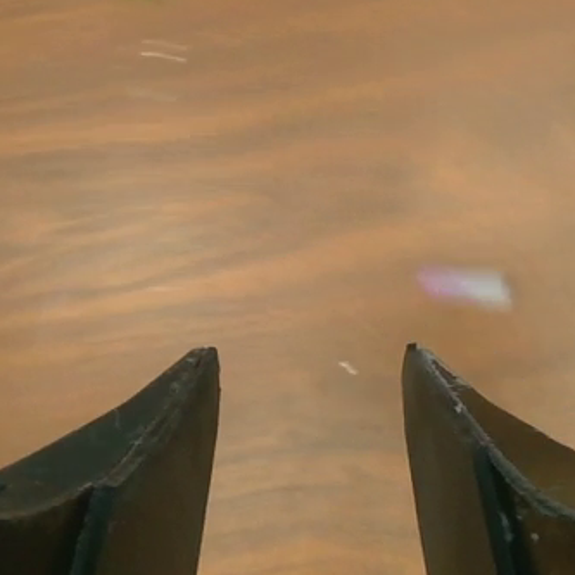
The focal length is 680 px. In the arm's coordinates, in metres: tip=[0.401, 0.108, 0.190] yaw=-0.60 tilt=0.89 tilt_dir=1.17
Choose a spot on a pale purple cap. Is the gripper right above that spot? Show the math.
Pale purple cap: at (465, 285)
Going straight down, the gripper lands at: (398, 315)
Offset right in the picture: about 0.031 m
Offset up in the picture: about 0.014 m
Picture right, in the arm's axes = (cos(yaw), sin(yaw)) = (cos(-0.60), sin(-0.60)) = (0.825, -0.565)
Picture up, in the arm's axes = (-sin(yaw), cos(yaw)) = (0.565, 0.825)
Move = offset right * picture right + offset up * picture up = 0.031 * (0.825, -0.565) + 0.014 * (0.565, 0.825) = (0.033, -0.006) m
Target = tip + move = (0.401, 0.108) + (0.033, -0.006) = (0.434, 0.102) m
Distance to move = sqrt(0.033^2 + (-0.006)^2) = 0.034 m
Lined up (within 0.02 m)? 0.034 >= 0.02, so no
